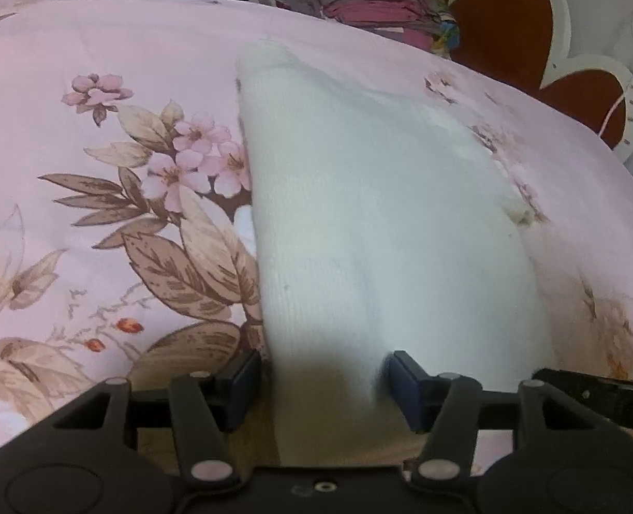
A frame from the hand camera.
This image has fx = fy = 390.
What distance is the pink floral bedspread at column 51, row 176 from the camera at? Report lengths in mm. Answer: I'd estimate 167 mm.
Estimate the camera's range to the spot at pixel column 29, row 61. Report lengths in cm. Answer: I'd say 21.0 cm.
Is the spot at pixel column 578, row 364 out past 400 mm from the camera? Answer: no
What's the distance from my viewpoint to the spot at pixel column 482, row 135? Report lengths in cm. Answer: Roughly 40.7 cm.
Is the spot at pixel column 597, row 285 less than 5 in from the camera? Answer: no
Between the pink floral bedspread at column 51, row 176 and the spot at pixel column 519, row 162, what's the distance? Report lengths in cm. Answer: The distance is about 46.3 cm.
